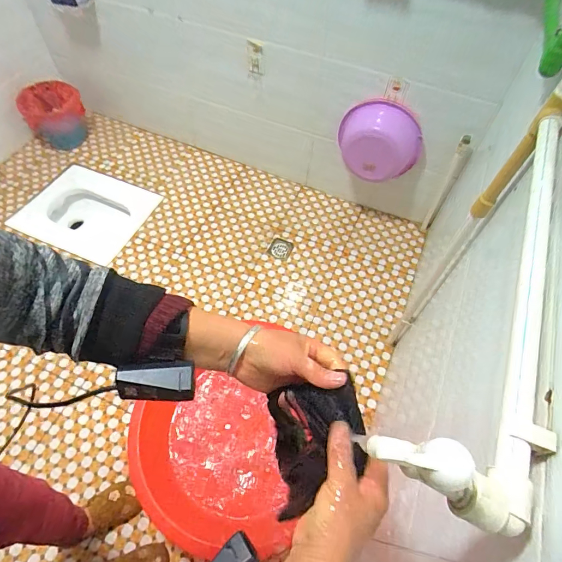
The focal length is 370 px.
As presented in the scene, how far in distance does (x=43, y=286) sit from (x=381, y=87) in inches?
48.38

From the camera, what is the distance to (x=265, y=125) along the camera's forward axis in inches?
60.00

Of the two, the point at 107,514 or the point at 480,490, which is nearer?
the point at 480,490

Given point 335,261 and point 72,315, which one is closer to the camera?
point 72,315

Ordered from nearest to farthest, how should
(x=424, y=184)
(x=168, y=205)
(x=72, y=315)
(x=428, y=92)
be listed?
(x=72, y=315) → (x=428, y=92) → (x=424, y=184) → (x=168, y=205)

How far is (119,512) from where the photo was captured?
0.975 m

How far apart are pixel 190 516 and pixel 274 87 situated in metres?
1.442

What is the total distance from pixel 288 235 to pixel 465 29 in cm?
88.8

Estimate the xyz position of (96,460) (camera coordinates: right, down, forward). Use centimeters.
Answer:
(-53.9, 52.5, 107.6)

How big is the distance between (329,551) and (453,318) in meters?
1.163

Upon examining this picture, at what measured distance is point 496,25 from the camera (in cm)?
98.4

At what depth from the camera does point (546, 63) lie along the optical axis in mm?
630

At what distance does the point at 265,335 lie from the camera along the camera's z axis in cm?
38.5

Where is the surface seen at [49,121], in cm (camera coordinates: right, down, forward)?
(-107.7, -74.1, 171.1)

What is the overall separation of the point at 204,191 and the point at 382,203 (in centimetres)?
78.9

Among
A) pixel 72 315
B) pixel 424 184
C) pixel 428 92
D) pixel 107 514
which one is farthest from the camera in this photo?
pixel 424 184

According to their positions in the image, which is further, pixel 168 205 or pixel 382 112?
pixel 168 205

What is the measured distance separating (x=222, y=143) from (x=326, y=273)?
819mm

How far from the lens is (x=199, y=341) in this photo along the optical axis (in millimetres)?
369

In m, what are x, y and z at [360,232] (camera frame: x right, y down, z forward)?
(0.341, -0.210, 1.580)

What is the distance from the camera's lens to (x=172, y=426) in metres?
1.126

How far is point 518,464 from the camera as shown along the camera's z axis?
300 mm

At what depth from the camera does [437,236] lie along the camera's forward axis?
154.0cm
